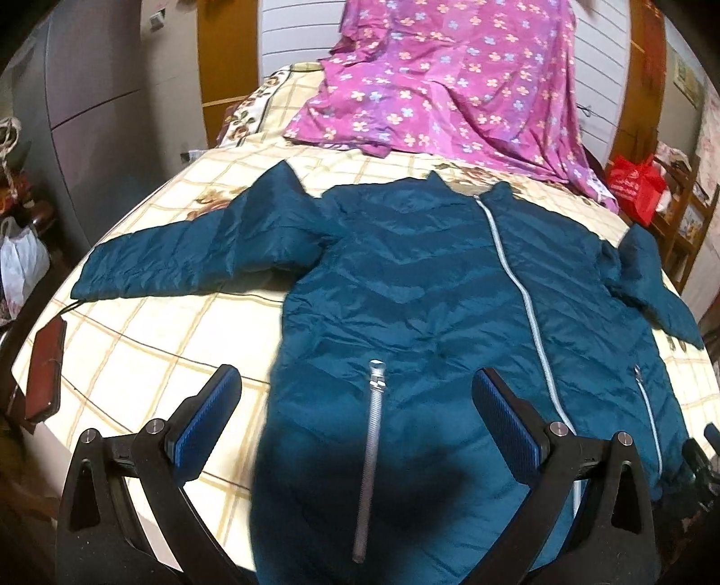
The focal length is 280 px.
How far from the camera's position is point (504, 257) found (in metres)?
0.350

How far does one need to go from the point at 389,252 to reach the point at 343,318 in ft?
0.378

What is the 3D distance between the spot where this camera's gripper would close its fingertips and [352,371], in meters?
0.094

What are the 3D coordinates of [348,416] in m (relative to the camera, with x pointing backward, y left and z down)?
(-0.193, 0.006, 0.091)

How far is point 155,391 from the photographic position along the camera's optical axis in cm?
21.1

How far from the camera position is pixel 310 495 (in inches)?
5.86

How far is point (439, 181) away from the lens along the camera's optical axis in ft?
1.573

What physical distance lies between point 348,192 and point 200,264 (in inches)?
9.86

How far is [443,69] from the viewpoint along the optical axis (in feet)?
2.460

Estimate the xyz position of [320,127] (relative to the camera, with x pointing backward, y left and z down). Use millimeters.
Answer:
(-694, 105, -483)

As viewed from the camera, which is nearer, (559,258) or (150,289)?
(150,289)

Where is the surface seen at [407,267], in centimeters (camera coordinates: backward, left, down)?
(-31.4, -5.8, -3.1)

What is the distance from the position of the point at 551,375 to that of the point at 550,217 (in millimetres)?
365

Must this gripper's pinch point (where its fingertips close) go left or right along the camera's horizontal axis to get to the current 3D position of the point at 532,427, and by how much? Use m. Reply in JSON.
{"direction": "right", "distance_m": 0.054}

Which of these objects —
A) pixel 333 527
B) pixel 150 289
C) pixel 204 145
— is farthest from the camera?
pixel 204 145

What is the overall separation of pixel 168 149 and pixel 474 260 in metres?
1.738

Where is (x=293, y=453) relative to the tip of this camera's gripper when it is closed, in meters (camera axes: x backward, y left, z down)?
(-0.035, 0.043, 0.074)

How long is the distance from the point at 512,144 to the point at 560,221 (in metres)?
0.621

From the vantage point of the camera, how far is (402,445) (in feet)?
0.594

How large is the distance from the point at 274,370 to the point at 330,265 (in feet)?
0.435

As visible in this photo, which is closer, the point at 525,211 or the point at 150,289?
the point at 150,289

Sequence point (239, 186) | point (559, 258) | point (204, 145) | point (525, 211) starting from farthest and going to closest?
point (204, 145), point (239, 186), point (525, 211), point (559, 258)

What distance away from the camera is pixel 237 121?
0.771 meters

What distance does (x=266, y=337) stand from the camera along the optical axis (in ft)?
0.876

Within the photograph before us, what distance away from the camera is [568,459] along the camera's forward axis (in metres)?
0.048

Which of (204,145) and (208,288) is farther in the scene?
(204,145)

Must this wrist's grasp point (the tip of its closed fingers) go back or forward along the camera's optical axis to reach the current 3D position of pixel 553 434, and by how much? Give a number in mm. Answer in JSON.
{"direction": "back", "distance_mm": 70}
